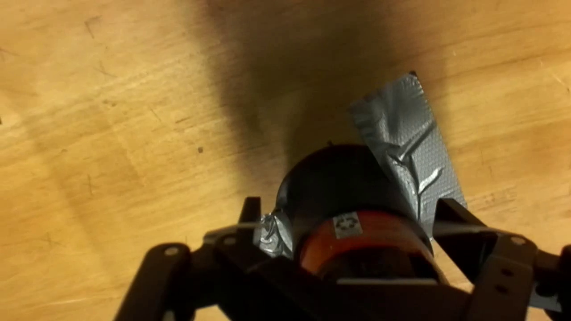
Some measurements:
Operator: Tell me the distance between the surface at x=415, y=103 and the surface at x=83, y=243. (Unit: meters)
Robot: 0.28 meters
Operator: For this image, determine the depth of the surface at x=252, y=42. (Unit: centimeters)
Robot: 21 centimeters
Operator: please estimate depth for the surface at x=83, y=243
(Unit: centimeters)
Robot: 27 centimeters
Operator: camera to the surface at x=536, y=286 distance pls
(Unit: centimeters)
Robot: 11 centimeters
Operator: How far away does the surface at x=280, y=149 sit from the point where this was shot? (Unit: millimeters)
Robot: 237 millimeters
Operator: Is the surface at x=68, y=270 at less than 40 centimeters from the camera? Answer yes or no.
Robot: Yes
